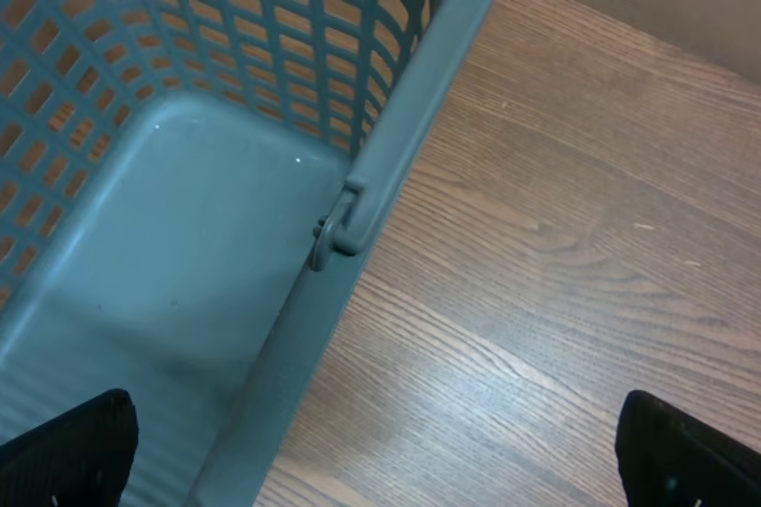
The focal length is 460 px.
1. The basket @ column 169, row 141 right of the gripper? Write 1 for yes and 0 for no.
0
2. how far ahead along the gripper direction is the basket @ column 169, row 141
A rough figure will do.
roughly 0.35 m
